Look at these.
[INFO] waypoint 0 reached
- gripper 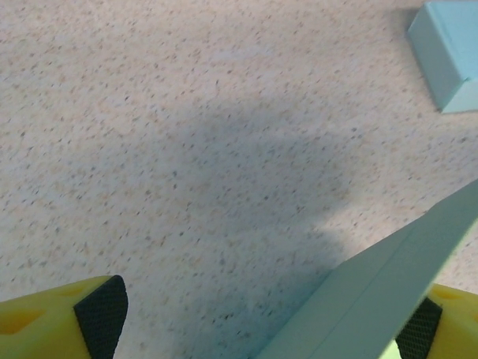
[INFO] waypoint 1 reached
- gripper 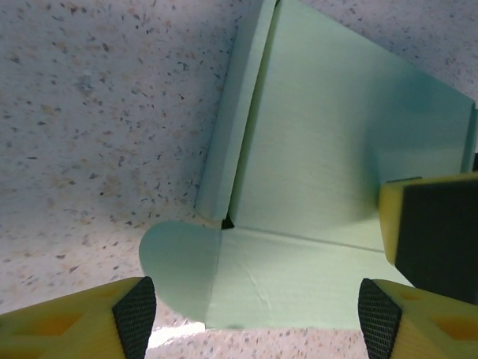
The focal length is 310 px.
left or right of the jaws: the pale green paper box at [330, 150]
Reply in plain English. That's right.
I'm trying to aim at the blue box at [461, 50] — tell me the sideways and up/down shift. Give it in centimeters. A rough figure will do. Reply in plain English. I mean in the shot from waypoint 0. Shift 19cm to the right and 5cm up.
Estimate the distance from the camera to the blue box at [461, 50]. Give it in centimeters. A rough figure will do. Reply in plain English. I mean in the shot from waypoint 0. Around 28cm.
